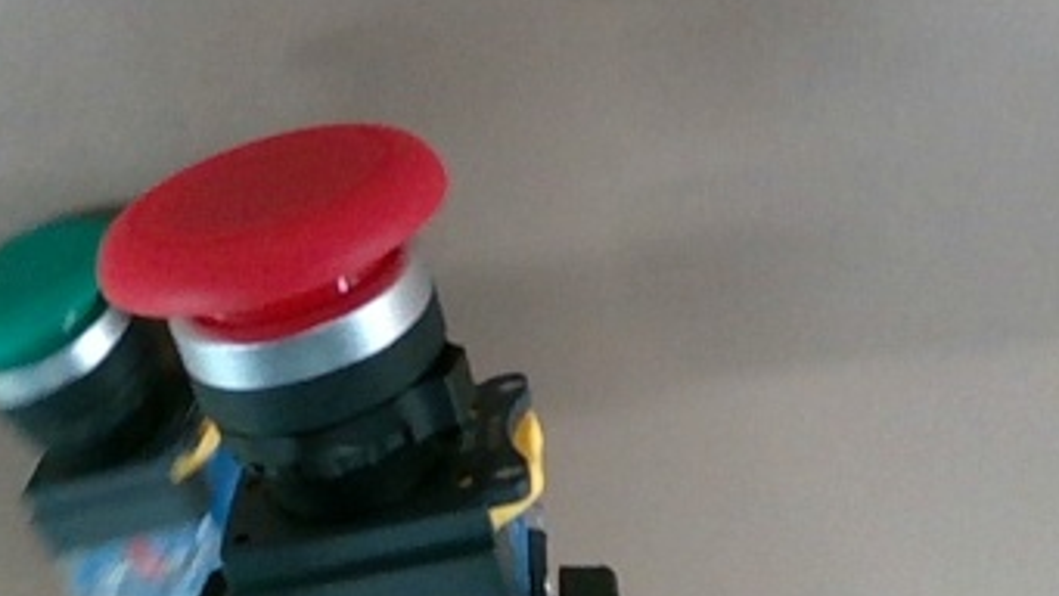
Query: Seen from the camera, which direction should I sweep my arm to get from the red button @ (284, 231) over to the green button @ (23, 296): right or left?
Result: left
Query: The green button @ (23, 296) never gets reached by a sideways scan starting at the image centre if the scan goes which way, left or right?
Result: right
